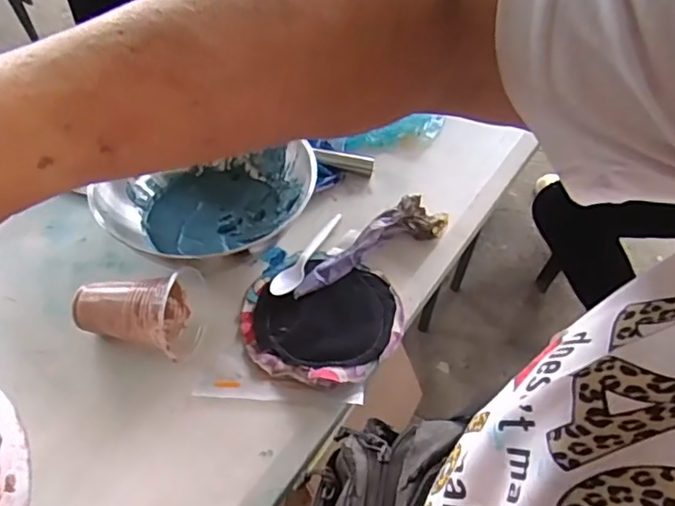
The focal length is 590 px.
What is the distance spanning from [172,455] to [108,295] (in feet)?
0.560

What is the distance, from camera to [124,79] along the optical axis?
0.587 ft

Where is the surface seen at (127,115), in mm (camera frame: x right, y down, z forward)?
(-66, -43, 182)

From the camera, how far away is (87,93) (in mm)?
174

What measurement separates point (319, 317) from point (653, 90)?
17.44 inches

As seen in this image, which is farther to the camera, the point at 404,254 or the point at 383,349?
the point at 404,254

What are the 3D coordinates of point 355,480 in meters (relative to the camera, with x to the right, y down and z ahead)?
(0.012, 0.157, 0.410)

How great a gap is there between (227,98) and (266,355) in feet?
1.412

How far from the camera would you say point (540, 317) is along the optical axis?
1546 mm

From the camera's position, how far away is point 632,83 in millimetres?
209

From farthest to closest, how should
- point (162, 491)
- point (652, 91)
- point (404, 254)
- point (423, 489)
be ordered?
point (404, 254), point (162, 491), point (423, 489), point (652, 91)

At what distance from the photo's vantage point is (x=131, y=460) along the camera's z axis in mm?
534

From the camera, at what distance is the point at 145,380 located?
579mm

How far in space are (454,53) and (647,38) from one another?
6.7cm

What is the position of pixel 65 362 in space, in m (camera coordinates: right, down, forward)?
(-0.278, 0.113, 0.592)

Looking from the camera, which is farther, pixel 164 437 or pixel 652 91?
pixel 164 437

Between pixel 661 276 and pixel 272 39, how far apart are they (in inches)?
7.38

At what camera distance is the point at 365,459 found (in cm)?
41.8

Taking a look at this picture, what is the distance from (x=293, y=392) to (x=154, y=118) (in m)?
0.428

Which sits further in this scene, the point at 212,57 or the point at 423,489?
the point at 423,489

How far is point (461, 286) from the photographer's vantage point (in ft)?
5.323

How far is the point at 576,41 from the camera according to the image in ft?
0.695

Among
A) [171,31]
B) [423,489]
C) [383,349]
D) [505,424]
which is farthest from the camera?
[383,349]
